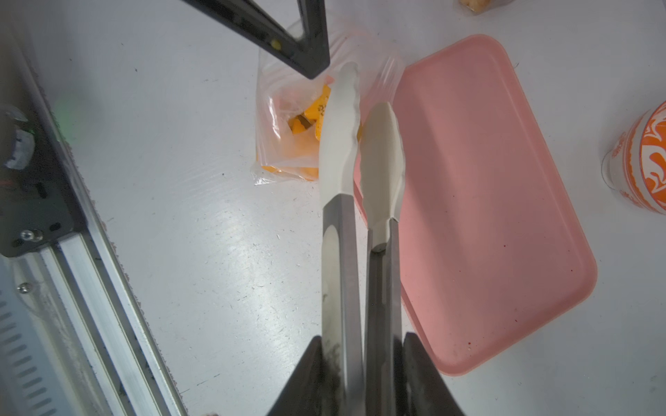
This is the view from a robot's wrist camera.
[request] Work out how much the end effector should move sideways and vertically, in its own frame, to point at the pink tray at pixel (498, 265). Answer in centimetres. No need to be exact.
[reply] 17 centimetres right, then 8 centimetres down.
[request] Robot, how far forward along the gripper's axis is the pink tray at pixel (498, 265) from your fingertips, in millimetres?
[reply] Around 158 millimetres.
